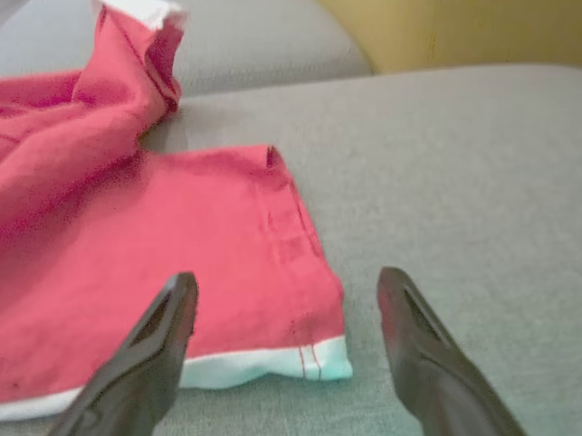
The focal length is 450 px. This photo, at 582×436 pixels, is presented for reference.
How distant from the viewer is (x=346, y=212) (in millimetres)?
226

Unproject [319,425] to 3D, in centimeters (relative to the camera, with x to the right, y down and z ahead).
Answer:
(1.0, 6.8, 14.2)

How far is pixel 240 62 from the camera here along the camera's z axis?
0.535 m

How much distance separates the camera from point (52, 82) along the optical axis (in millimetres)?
302

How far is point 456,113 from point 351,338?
21.0cm

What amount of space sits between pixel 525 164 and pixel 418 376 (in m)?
0.214

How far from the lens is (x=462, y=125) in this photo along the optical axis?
0.297 m

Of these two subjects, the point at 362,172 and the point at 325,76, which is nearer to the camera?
the point at 362,172

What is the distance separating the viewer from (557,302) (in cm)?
17.7

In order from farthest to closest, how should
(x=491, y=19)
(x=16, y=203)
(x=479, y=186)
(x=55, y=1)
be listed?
(x=55, y=1), (x=491, y=19), (x=479, y=186), (x=16, y=203)

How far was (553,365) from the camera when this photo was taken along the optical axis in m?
0.156

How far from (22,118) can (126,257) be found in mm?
128

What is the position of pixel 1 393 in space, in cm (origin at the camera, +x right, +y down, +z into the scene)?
(-9.8, 5.9, 14.3)

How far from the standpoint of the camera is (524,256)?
0.197m

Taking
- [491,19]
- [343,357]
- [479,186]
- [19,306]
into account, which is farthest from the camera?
[491,19]

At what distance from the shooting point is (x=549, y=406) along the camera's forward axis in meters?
0.145

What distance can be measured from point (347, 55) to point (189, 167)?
0.397 metres

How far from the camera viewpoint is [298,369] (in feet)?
0.482

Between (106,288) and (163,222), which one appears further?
(163,222)

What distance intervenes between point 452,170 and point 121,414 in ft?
0.736

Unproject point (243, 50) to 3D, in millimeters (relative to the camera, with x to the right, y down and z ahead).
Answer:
(-56, -200, 547)

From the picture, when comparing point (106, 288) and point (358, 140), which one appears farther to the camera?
point (358, 140)

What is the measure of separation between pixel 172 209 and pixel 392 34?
1.441ft
